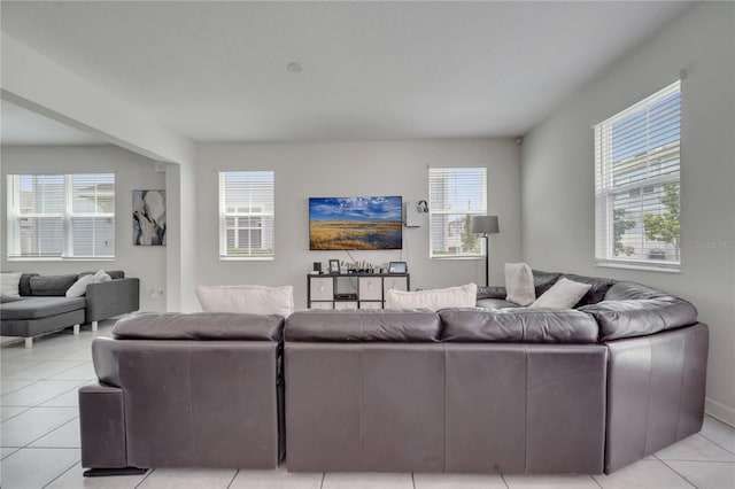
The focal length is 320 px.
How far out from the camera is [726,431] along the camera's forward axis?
1931mm

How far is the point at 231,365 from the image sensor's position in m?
1.49

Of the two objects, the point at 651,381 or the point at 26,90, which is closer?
the point at 651,381

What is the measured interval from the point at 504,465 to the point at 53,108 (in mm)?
4309

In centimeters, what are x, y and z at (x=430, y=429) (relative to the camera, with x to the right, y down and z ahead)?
(29, 86, 148)

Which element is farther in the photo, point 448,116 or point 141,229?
point 141,229

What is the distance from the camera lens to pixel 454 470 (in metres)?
1.50

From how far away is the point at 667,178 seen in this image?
2449 millimetres

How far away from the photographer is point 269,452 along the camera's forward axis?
1.52m

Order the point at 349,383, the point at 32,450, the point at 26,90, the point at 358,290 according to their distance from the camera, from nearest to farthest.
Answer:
the point at 349,383 < the point at 32,450 < the point at 26,90 < the point at 358,290

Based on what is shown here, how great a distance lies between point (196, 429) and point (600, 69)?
13.7 feet

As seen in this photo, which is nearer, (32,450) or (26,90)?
(32,450)

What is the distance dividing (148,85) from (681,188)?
476 cm

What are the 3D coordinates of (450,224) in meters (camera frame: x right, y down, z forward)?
(1.33, -0.32, 5.12)

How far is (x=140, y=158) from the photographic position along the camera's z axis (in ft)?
17.2

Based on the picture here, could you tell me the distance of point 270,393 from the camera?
1496 millimetres

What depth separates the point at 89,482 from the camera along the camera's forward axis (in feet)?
5.06

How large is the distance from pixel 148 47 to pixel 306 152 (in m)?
2.64

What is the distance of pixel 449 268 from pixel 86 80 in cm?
494

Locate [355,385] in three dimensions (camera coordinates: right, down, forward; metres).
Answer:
(-0.06, 0.65, 1.47)

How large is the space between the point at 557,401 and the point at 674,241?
1868 mm

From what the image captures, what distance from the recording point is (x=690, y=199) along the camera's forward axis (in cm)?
224

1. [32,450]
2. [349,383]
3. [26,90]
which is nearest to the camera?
[349,383]
